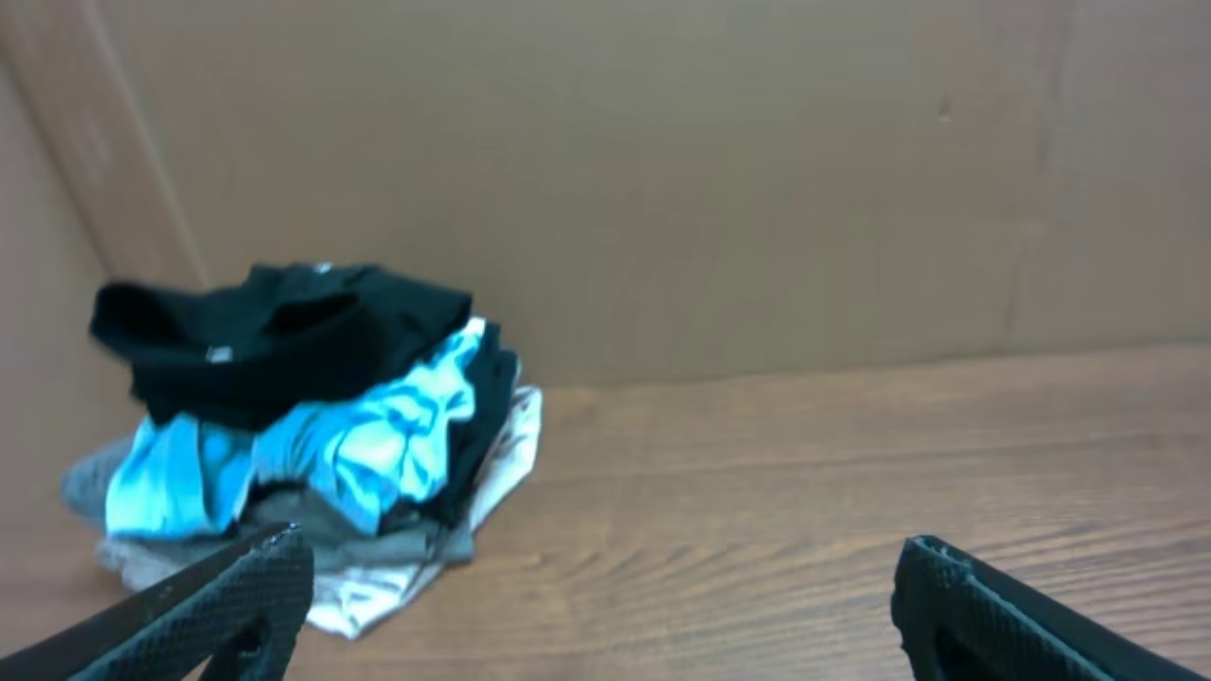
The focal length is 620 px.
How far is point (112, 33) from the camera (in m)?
0.519
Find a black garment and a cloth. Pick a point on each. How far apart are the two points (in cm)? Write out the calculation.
Black garment: at (279, 341), depth ~ 33.8 cm
Cloth: at (360, 447), depth ~ 37.3 cm
Offset across the image ~ 7.1 cm
Depth offset = 37.3 - 33.8 = 3.5 cm
Distance = sqrt(offset across the image**2 + depth offset**2) = sqrt(7.1**2 + 3.5**2) = 7.9 cm
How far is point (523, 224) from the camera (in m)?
0.583
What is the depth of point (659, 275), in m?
0.605
